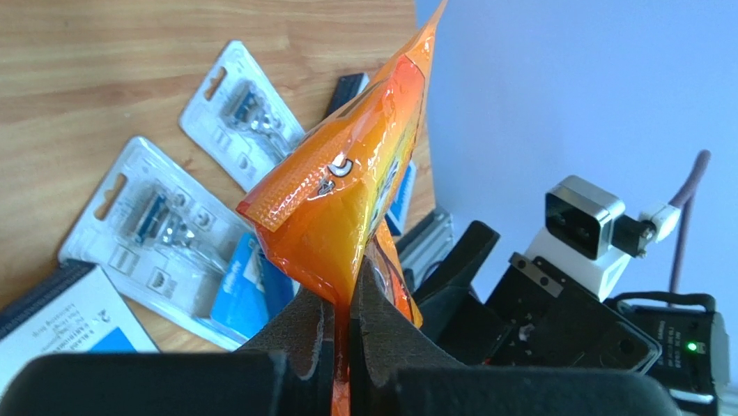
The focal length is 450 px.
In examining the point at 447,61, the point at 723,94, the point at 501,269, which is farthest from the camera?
the point at 501,269

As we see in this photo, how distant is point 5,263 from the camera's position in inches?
9.64

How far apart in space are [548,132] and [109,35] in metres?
0.649

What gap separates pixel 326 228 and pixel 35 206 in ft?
0.806

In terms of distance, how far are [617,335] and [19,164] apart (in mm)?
356

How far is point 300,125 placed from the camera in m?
0.476

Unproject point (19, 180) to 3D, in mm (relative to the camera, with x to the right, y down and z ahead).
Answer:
(-203, -16, 250)

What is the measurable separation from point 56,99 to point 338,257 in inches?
10.27

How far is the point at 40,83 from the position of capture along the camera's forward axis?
25.8cm

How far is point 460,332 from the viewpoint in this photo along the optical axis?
1.076ft

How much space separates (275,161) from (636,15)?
1.816ft

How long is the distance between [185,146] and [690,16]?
66.7 cm

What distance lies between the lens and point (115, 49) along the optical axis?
0.298 meters

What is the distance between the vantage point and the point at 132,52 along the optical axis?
1.014 ft

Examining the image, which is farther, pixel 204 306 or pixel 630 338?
pixel 204 306

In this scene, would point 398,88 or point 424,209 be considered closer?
point 398,88

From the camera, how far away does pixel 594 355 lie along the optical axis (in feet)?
0.869

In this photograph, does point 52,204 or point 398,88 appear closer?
point 398,88

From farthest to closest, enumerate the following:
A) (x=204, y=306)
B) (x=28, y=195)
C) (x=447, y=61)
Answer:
(x=447, y=61) → (x=204, y=306) → (x=28, y=195)

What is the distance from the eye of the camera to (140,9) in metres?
0.314

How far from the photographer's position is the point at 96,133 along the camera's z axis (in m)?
0.289

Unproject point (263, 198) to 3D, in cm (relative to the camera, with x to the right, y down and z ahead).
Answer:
(-2.4, -0.2, 9.9)

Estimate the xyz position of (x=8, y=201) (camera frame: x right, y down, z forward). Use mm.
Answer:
(-206, -4, 245)
